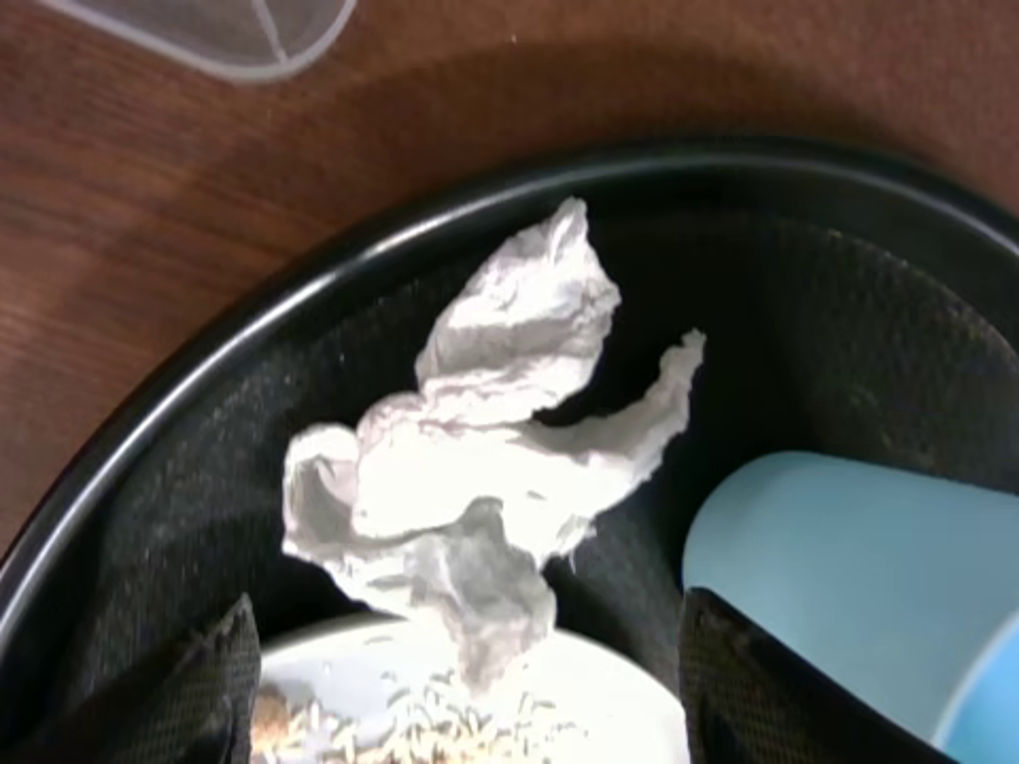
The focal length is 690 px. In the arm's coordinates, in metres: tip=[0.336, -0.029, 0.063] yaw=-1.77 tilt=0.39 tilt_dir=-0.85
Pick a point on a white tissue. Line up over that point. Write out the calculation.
White tissue: at (436, 499)
Spot straight below the gripper: (406, 501)
Error right in the picture ≈ 0.007 m
Error up in the picture ≈ -0.001 m
Picture right, in the arm's axes = (cos(yaw), sin(yaw)) = (cos(-1.77), sin(-1.77)) = (-0.198, -0.980)
Picture up, in the arm's axes = (-sin(yaw), cos(yaw)) = (0.980, -0.198)
Move = error right · picture right + error up · picture up = 0.007 · (-0.198, -0.980) + (-0.001) · (0.980, -0.198) = (-0.002, -0.007) m
New position = tip + move = (0.336, -0.029) + (-0.002, -0.007) = (0.334, -0.036) m
Length of the move = √((-0.002)² + (-0.007)²) = 0.007 m
Lined up before moving (within 0.02 m)? 0.007 < 0.02, so yes
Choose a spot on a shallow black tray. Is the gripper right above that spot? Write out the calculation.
Shallow black tray: at (922, 349)
Spot straight below the gripper: (406, 501)
Error right in the picture ≈ 0.152 m
Error up in the picture ≈ 0.030 m
Picture right, in the arm's axes = (cos(yaw), sin(yaw)) = (cos(-1.77), sin(-1.77)) = (-0.198, -0.980)
Picture up, in the arm's axes = (-sin(yaw), cos(yaw)) = (0.980, -0.198)
Move = error right · picture right + error up · picture up = 0.152 · (-0.198, -0.980) + 0.030 · (0.980, -0.198) = (-0.001, -0.155) m
New position = tip + move = (0.336, -0.029) + (-0.001, -0.155) = (0.335, -0.184) m
Length of the move = √((-0.001)² + (-0.155)²) = 0.155 m
Lined up (within 0.02 m)? 0.155 ≥ 0.02, so no
